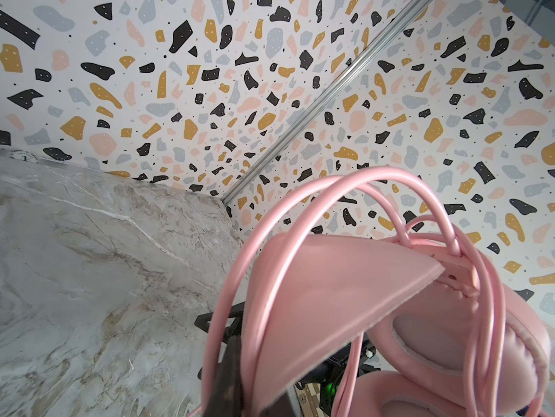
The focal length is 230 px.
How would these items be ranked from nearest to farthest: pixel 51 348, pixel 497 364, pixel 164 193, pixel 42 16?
pixel 497 364 → pixel 51 348 → pixel 42 16 → pixel 164 193

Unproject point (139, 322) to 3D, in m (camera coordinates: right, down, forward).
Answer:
(-0.254, 0.195, 0.395)

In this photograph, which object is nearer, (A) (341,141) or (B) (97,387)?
(B) (97,387)

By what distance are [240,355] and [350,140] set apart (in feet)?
2.648

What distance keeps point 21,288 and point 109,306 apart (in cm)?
12.0

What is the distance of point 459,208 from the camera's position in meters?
0.683

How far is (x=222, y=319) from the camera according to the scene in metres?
0.087

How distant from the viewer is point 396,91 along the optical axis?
759 mm

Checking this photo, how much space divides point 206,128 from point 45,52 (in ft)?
1.129

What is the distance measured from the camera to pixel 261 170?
916 mm

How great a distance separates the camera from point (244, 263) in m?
0.093

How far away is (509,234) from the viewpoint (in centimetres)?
63.9

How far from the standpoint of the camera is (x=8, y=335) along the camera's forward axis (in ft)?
0.839

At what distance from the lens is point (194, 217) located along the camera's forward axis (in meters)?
0.709

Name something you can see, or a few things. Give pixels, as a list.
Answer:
- headband [321, 295]

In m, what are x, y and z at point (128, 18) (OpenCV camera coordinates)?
(-0.250, -0.295, 0.380)

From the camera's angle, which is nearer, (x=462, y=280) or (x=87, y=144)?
(x=462, y=280)

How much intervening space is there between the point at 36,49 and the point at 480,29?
3.239ft
